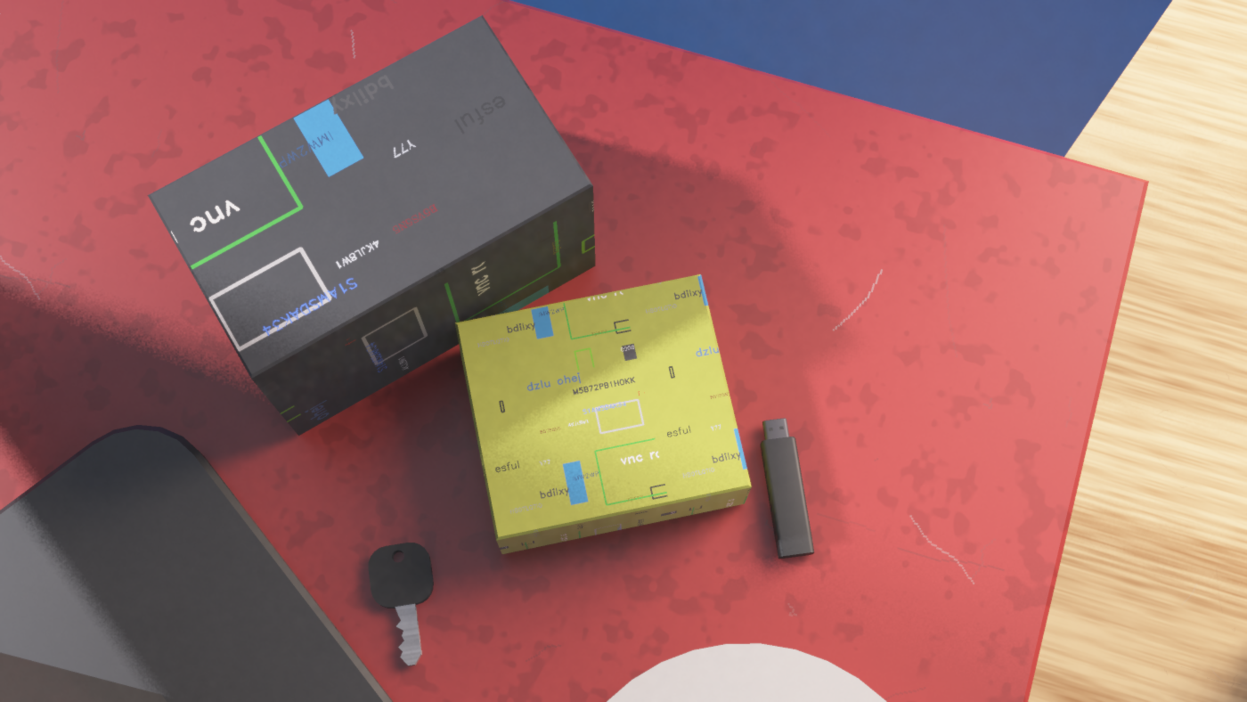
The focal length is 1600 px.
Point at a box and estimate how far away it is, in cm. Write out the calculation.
Location: (602, 413)
Endpoints: (477, 439), (728, 388)
Span in pixels = √((728 - 477)² + (439 - 388)²) = 256 px
Physical span ≈ 8.2 cm
Distance = focal length · physical span / span in pixels = 1600 · 8.2 / 256 = 51.2 cm
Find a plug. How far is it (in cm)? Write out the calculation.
Location: (786, 491)
Endpoints: (773, 419), (796, 556)
Span in pixels = √((796 - 773)² + (556 - 419)²) = 139 px
Physical span ≈ 4.6 cm
Distance = focal length · physical span / span in pixels = 1600 · 4.6 / 139 = 52.9 cm
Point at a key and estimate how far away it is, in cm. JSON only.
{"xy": [403, 590], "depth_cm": 51.9}
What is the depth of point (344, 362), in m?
0.497
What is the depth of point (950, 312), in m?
0.551
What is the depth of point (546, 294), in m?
0.551
